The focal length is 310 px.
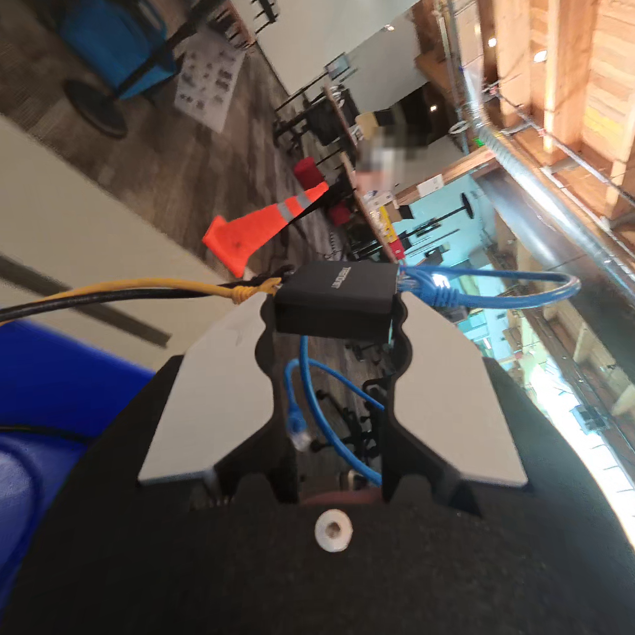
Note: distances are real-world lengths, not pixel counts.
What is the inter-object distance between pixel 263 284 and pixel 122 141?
1.785 meters

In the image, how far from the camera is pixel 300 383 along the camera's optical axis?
1993 mm

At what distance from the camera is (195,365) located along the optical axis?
89 millimetres

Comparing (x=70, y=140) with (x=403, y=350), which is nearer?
(x=403, y=350)

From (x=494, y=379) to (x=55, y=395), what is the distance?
274mm

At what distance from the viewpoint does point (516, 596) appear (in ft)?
0.134

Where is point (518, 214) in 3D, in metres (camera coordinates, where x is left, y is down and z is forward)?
(-3.037, -1.547, 4.429)

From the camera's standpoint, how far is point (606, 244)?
306.8 centimetres

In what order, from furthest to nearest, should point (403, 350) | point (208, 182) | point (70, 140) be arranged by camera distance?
point (208, 182) > point (70, 140) > point (403, 350)

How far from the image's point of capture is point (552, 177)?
411.5cm

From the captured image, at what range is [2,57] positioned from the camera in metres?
1.141

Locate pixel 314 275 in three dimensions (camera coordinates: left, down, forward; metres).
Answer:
(0.001, -0.020, 0.143)

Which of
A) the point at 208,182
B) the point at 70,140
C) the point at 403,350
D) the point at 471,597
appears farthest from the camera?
the point at 208,182

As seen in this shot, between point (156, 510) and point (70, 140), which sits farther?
point (70, 140)

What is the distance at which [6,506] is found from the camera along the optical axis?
0.731 ft

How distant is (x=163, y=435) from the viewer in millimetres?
70

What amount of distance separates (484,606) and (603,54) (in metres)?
4.961

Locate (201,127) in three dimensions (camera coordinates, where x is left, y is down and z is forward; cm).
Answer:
(81.3, -134.8, 224.8)

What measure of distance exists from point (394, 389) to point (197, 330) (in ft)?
1.352

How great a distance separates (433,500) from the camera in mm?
66

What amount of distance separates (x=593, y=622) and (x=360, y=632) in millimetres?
31

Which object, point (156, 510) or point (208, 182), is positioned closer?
point (156, 510)

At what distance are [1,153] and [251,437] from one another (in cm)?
42.5
